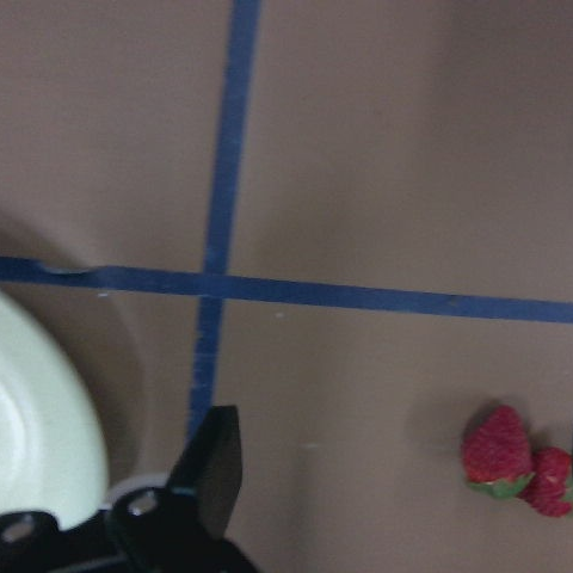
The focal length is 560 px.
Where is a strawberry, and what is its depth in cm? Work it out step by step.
Location: (497, 462)
Edge pixels: (488, 418), (505, 496)
Size in pixels = sqrt((505 - 488)^2 + (496 - 418)^2) = 80 px
Physical size ≈ 3.4 cm
Depth = focal length * physical size / size in pixels = 560 * 3.4 / 80 = 23.8 cm
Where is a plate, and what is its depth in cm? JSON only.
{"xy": [38, 441], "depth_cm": 22.1}
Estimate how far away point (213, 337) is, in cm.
22.8
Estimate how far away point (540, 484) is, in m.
0.252
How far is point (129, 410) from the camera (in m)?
0.233
